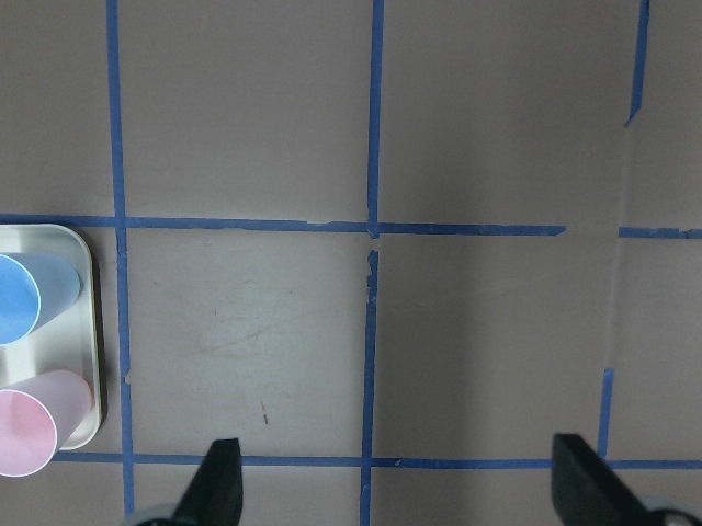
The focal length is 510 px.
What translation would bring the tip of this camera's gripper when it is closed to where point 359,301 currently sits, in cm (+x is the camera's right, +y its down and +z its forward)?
(-0.7, -2.1, 33.6)

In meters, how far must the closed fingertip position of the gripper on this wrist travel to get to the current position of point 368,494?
0.405

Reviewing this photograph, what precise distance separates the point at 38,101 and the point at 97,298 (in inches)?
7.48

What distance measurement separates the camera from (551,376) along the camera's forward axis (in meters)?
0.510

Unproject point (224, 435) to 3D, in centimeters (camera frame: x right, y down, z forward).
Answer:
(-13.1, 17.2, 51.3)

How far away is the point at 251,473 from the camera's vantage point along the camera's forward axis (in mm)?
519

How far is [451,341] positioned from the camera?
0.503 metres

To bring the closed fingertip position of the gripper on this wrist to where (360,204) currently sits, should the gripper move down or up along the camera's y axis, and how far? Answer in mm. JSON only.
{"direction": "up", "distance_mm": 115}

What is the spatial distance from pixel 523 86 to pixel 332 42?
18.1 cm

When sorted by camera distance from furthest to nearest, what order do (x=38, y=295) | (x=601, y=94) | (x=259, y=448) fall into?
(x=259, y=448) → (x=601, y=94) → (x=38, y=295)

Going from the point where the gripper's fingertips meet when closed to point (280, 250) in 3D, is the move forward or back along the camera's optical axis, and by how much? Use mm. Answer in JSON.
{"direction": "forward", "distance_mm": 329}

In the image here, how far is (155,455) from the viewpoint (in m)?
0.514

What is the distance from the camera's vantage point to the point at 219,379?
0.505 m

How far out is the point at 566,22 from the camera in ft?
1.525

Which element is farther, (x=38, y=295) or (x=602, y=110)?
(x=602, y=110)

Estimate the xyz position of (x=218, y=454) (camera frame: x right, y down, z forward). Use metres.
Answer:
(-0.036, 0.050, 0.134)

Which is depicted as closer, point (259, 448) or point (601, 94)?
point (601, 94)

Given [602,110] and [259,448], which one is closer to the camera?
[602,110]

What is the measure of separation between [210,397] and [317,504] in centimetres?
15.7

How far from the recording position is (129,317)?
49.5cm

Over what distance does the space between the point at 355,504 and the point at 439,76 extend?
43.2 cm

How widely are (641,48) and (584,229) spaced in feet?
0.569

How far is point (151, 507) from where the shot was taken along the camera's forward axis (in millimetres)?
522

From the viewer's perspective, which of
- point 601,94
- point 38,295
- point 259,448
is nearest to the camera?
point 38,295

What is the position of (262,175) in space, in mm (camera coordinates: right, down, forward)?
(-86, -84, 479)

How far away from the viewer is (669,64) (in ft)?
1.546

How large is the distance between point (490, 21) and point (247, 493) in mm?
517
